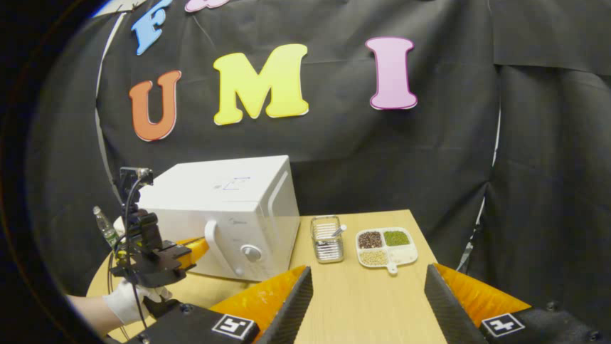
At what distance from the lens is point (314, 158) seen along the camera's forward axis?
2.655ft

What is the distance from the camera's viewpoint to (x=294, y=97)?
2.484 feet

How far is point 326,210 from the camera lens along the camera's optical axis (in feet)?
2.854

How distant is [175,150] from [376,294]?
0.904 meters

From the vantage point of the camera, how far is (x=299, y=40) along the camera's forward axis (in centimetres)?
69.4

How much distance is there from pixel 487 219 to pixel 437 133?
1.627ft

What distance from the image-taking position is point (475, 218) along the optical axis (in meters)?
0.781

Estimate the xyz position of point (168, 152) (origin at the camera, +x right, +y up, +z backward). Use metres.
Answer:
(-0.594, 0.095, -0.844)

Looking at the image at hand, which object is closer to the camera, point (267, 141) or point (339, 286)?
point (339, 286)

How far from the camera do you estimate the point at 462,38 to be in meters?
0.547

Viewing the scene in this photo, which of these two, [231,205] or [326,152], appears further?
[326,152]

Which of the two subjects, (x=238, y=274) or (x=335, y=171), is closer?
(x=238, y=274)

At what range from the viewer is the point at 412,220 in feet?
2.189

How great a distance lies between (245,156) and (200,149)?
0.628ft

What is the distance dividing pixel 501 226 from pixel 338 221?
68.6cm

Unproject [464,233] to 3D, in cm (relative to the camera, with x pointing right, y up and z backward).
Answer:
(71.0, -32.4, -81.9)

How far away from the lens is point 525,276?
465 mm

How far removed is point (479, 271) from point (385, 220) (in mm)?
677

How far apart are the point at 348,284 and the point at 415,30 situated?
0.905 metres

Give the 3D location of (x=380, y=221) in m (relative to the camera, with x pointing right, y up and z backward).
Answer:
(0.239, -0.183, -0.691)

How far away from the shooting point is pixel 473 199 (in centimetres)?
75.0
